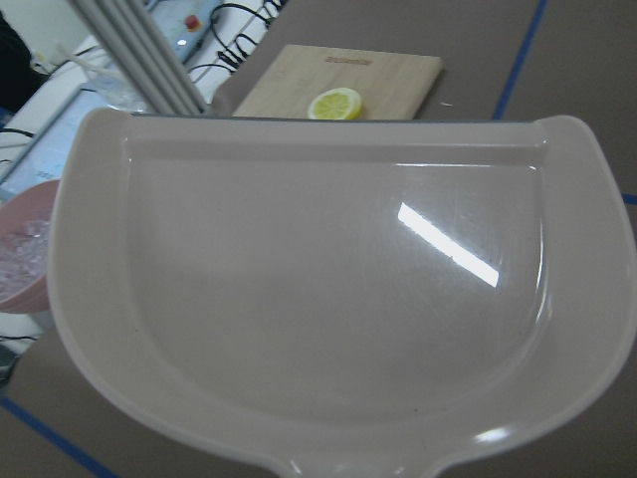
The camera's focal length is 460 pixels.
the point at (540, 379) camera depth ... 0.198 m
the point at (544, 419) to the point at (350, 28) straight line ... 0.629 m
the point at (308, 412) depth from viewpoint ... 0.198 m
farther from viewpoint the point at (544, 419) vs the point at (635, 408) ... the point at (635, 408)
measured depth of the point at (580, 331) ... 0.202 m
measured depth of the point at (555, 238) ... 0.231 m
